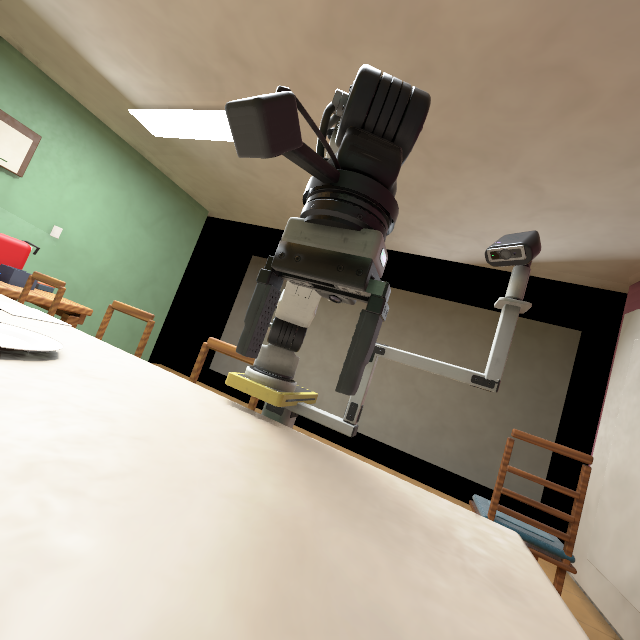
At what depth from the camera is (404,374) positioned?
19.115ft

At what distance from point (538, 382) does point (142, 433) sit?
6196 mm

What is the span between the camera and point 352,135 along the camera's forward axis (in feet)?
0.664

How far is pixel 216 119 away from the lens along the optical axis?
2805 mm

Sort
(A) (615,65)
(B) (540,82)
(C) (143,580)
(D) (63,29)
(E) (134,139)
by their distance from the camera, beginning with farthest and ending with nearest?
(E) (134,139) → (D) (63,29) → (B) (540,82) → (A) (615,65) → (C) (143,580)

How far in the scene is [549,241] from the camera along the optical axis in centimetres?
298.2

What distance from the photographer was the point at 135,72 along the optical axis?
2.638m

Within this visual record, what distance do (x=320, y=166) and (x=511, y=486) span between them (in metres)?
6.324

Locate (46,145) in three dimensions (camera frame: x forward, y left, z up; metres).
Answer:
(3.246, 2.922, 1.864)

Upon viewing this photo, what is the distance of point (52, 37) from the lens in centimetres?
256.6

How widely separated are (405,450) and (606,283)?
12.718ft

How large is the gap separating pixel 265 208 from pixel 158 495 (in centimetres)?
462.4

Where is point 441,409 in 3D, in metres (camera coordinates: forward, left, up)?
(5.493, -2.196, -1.618)

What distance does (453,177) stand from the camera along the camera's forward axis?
8.452ft

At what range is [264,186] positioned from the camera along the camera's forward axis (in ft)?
12.627

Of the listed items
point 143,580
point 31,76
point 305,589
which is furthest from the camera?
point 31,76

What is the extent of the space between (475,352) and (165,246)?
18.438 feet

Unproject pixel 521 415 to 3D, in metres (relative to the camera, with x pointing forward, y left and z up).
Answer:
(5.094, -3.378, -1.601)

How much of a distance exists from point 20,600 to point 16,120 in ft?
14.675

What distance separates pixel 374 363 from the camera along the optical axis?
747mm

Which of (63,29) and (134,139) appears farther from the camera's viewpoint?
(134,139)

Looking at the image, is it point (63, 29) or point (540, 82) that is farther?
point (63, 29)
